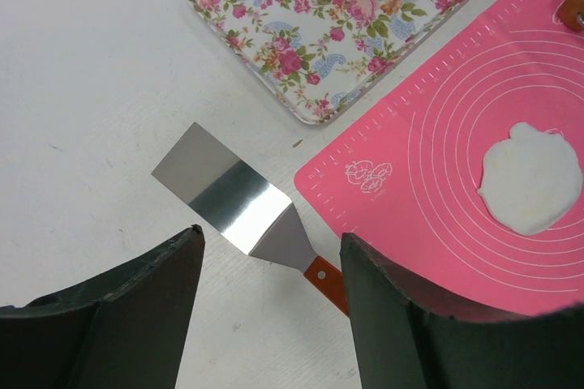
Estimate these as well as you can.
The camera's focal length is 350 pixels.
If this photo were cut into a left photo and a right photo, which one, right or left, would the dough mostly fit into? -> right
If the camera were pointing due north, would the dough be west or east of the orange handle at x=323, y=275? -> east
